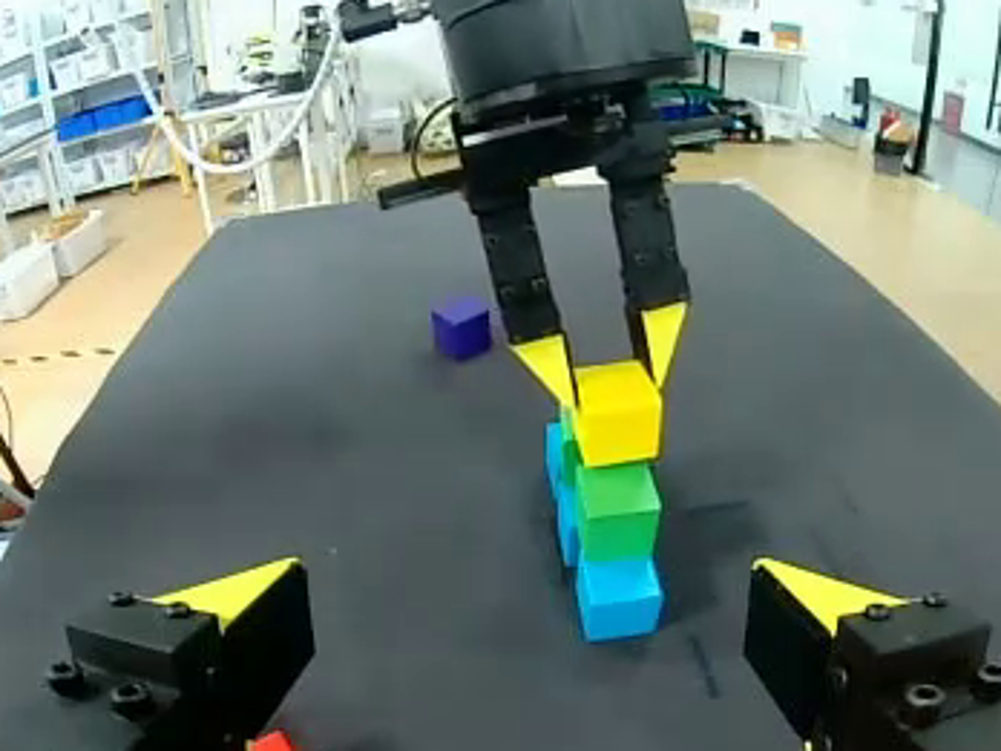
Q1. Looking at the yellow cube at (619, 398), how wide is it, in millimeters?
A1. approximately 33 millimeters

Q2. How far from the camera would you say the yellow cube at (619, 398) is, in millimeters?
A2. approximately 237 millimeters

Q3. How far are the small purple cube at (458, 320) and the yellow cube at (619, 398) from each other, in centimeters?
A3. approximately 19.6 centimeters

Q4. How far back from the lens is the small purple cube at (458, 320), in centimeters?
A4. approximately 40.7 centimeters

